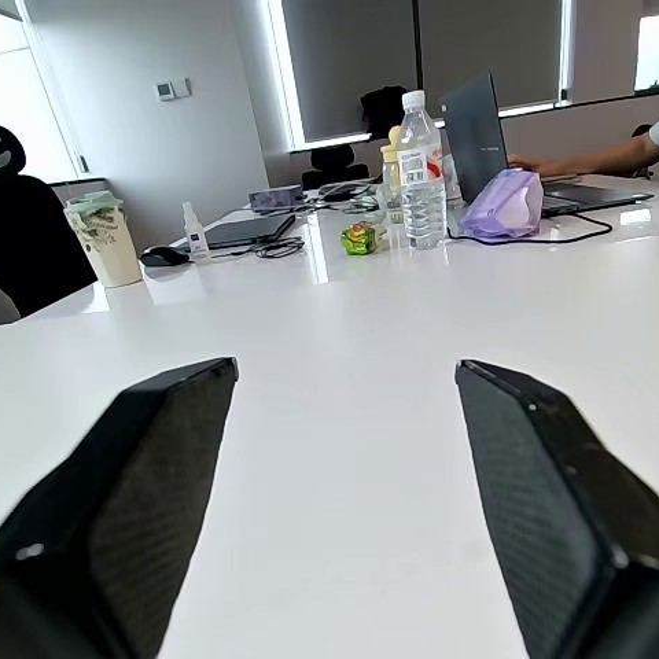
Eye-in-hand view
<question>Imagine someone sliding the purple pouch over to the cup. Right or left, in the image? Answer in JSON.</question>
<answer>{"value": "left"}</answer>
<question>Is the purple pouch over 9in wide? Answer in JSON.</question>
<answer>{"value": false}</answer>
